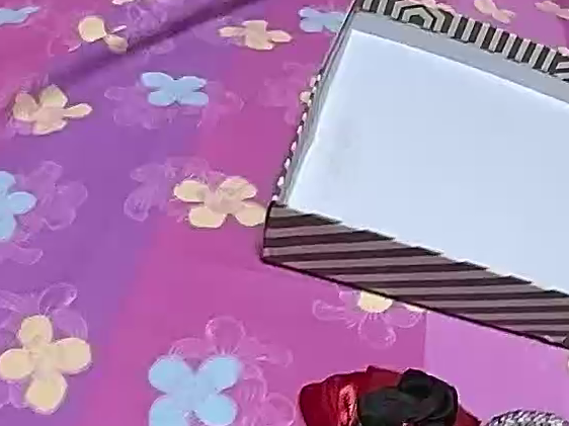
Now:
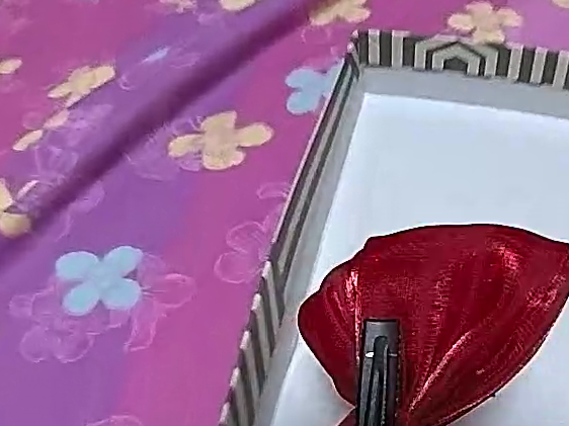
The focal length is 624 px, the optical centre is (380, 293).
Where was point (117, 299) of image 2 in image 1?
[190, 100]
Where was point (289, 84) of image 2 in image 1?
[301, 14]
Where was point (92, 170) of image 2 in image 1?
[169, 29]
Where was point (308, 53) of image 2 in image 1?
[312, 0]
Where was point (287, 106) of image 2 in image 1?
[300, 26]
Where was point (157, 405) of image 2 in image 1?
[219, 157]
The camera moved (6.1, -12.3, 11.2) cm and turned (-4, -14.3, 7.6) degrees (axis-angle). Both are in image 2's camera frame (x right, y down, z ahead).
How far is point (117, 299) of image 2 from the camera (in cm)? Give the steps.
Match in image 1: (190, 100)
Lens distortion: too large to triangulate
Estimated depth ≈ 22.3 cm
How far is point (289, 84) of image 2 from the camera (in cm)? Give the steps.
Match in image 1: (301, 14)
Lens distortion: too large to triangulate
Estimated depth ≈ 28.8 cm
